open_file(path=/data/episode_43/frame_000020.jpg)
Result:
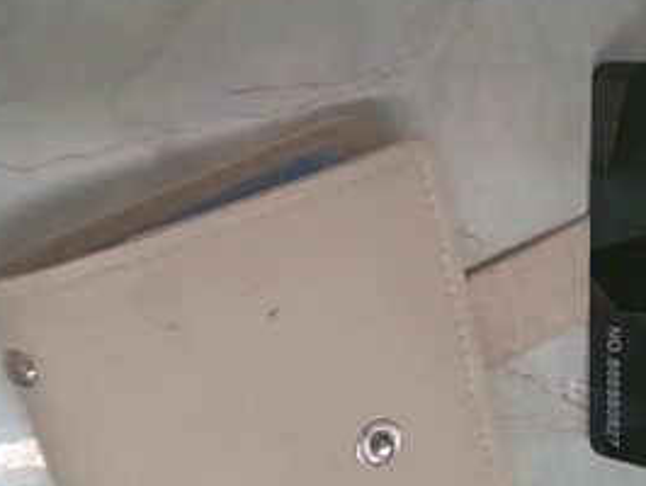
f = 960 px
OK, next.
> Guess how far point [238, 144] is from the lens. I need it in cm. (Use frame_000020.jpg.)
17.0 cm.
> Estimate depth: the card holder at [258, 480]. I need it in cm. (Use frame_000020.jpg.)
17.1 cm.
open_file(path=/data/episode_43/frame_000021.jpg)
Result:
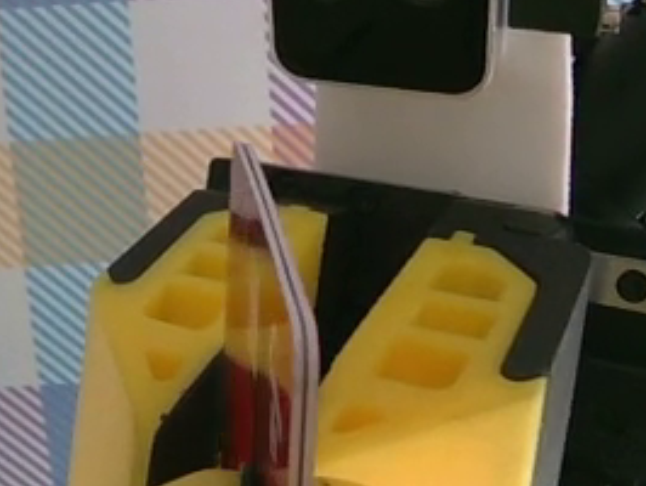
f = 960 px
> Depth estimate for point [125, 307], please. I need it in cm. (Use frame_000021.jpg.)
13.3 cm.
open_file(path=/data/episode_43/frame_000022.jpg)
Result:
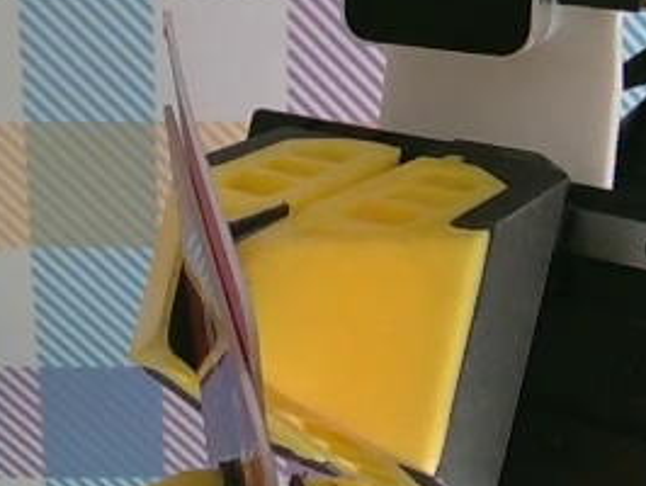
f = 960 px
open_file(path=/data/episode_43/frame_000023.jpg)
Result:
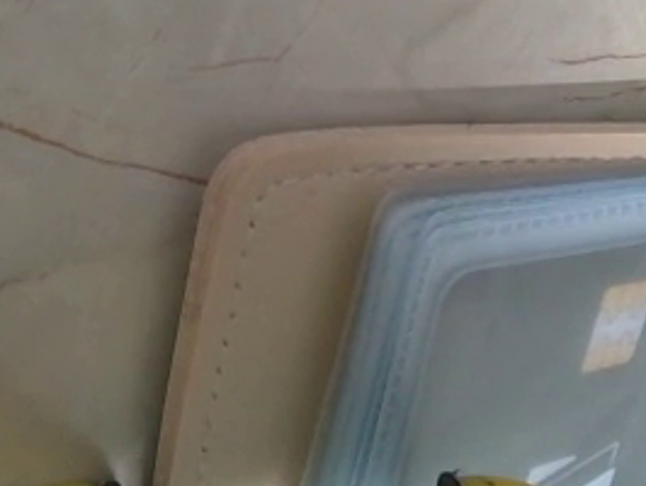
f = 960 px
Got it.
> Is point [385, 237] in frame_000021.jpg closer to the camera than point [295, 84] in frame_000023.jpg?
No.
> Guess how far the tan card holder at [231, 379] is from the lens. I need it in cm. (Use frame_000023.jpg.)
8.9 cm.
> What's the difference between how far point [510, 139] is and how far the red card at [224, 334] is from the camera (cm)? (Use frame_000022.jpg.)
11.3 cm.
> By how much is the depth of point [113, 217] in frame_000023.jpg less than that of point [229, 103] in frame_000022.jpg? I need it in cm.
55.1 cm.
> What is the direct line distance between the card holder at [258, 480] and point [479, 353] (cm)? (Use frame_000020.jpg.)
4.8 cm.
